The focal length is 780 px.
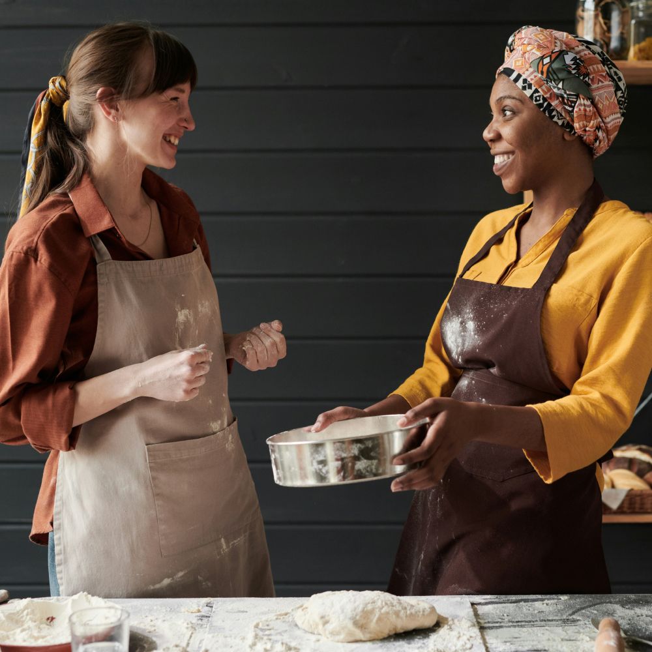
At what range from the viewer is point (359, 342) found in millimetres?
2830

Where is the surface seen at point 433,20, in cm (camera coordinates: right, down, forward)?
(37, -107, 273)

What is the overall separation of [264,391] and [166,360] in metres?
1.37

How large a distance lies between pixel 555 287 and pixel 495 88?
0.47 meters

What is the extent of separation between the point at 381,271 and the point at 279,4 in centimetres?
100

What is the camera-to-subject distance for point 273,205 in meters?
2.81

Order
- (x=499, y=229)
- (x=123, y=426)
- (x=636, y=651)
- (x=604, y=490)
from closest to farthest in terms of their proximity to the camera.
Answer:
(x=636, y=651)
(x=123, y=426)
(x=499, y=229)
(x=604, y=490)

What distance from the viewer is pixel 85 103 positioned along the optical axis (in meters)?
1.63

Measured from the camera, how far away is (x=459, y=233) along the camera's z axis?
9.20ft

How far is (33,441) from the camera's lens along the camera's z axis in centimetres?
150

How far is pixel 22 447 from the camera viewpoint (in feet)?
9.27

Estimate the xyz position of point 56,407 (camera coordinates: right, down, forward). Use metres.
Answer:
(-0.51, 0.15, 1.47)

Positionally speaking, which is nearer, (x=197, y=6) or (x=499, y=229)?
(x=499, y=229)

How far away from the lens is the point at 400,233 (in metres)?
2.80

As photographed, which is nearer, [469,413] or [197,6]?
[469,413]

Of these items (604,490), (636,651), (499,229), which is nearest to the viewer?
(636,651)

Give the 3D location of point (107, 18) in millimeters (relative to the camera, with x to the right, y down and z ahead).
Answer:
(-774, -1091, 2775)

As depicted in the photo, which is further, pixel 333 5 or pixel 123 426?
pixel 333 5

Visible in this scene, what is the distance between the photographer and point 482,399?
1.67 meters

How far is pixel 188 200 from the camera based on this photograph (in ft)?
6.32

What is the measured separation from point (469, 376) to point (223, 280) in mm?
1318

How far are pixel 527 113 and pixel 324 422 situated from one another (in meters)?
0.77

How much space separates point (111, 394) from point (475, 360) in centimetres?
77
